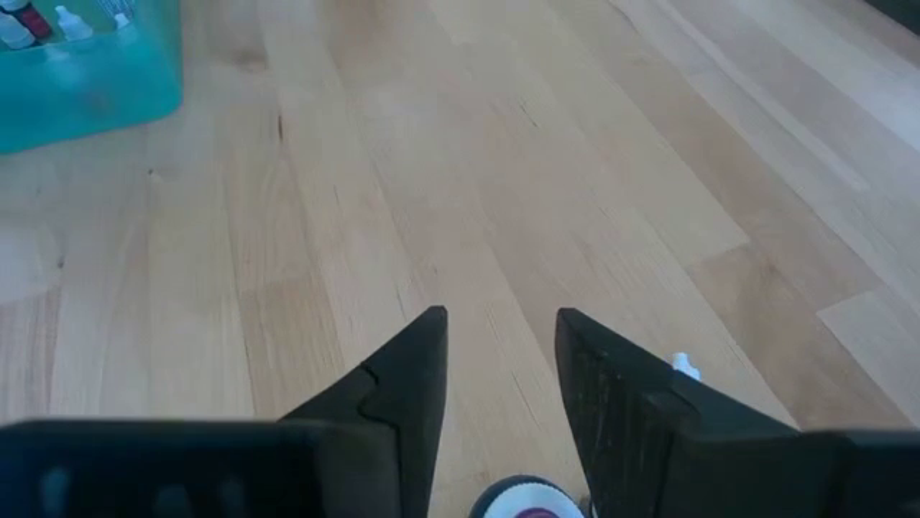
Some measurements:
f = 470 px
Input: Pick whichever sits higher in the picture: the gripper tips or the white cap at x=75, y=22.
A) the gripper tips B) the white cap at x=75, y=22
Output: B
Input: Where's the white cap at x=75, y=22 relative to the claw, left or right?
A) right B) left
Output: B
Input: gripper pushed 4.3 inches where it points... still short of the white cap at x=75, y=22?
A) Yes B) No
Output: A
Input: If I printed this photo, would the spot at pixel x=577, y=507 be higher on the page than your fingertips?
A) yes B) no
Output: B
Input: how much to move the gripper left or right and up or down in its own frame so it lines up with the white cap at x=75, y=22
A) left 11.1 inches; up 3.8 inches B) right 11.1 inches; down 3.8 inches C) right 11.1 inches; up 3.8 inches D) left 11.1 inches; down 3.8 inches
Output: A
